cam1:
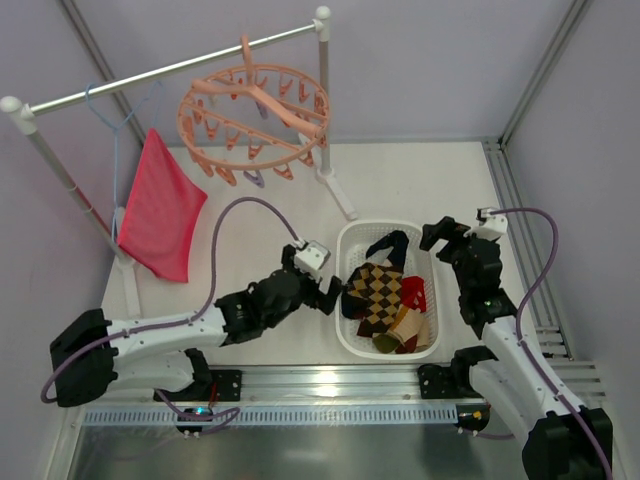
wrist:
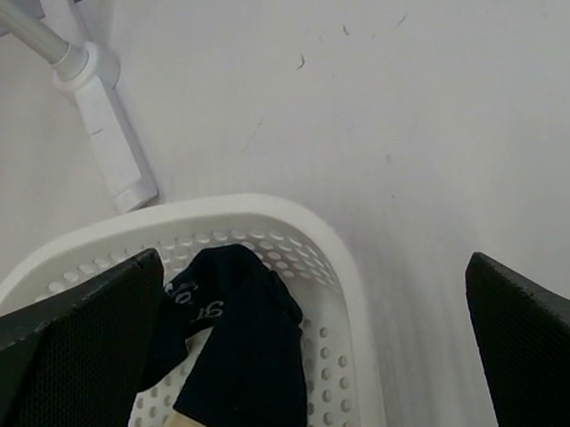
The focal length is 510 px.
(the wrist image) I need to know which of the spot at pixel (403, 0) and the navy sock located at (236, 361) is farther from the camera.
The spot at pixel (403, 0)
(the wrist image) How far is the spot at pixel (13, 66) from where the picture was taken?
About 578 mm
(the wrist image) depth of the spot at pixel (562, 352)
About 89 mm
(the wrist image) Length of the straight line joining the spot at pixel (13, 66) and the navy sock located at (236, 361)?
About 486 mm
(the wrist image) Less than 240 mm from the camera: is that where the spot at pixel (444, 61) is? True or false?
False
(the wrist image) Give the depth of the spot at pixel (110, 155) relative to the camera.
About 417 mm
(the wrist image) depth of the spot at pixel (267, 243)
About 271 mm
